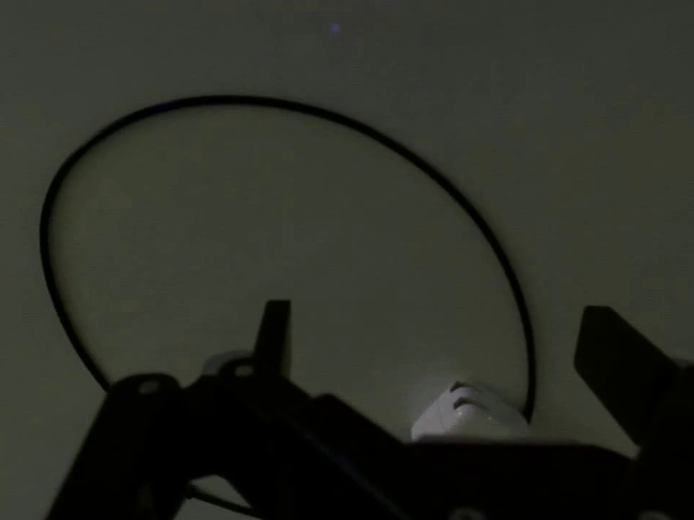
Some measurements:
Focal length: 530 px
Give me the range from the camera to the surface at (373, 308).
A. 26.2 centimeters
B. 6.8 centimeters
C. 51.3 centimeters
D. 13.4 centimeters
A
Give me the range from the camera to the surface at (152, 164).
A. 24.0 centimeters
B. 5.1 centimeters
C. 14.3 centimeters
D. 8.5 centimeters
A
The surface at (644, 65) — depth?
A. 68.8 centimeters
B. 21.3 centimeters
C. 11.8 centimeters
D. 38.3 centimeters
B
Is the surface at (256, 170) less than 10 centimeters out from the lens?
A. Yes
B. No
B
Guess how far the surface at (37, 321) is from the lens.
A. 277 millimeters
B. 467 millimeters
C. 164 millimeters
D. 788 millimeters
A
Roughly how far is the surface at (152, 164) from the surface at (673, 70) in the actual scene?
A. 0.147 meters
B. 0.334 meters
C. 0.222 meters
C
